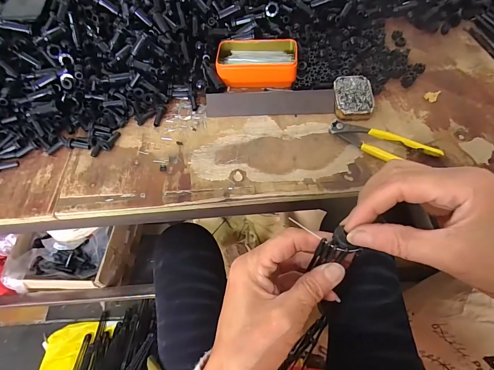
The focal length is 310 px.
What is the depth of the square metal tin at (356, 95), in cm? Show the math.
Edges: (353, 75), (353, 120)
Physical size ≈ 7.6 cm
Size in the image = 120 - 75 = 45 px
Depth = focal length * physical size / size in the image = 310 * 7.6 / 45 = 52.4 cm
